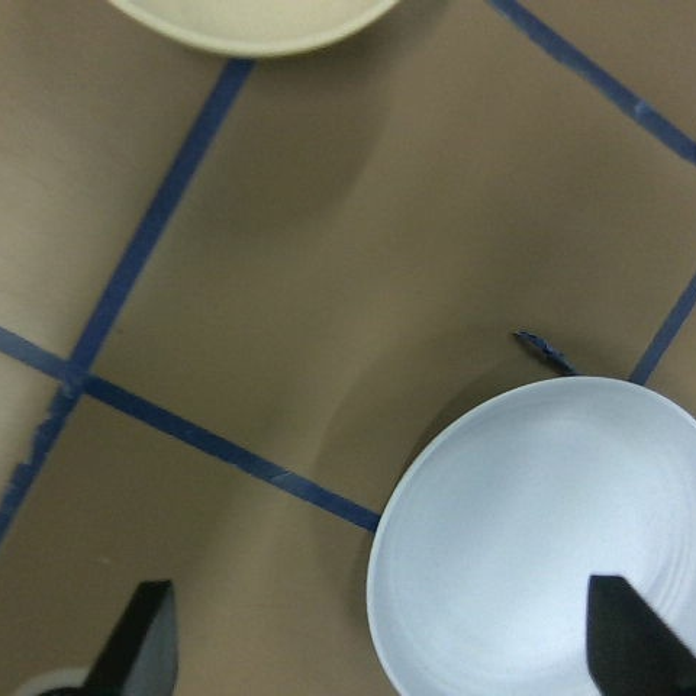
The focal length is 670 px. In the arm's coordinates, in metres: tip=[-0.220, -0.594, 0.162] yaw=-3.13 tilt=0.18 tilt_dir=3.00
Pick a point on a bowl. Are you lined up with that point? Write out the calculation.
Bowl: at (567, 479)
Spot straight below the gripper: (291, 426)
Error right in the picture ≈ 0.143 m
Error up in the picture ≈ -0.038 m
Picture right, in the arm's axes = (cos(yaw), sin(yaw)) = (cos(-3.13), sin(-3.13)) = (-1.000, -0.012)
Picture up, in the arm's axes = (-sin(yaw), cos(yaw)) = (0.012, -1.000)
Move = error right × picture right + error up × picture up = 0.143 × (-1.000, -0.012) + (-0.038) × (0.012, -1.000) = (-0.143, 0.036) m
Goal = tip + move = (-0.220, -0.594) + (-0.143, 0.036) = (-0.363, -0.558) m
Length of the move = √((-0.143)² + 0.036²) = 0.147 m
Lined up (within 0.02 m)? 0.147 ≥ 0.02, so no
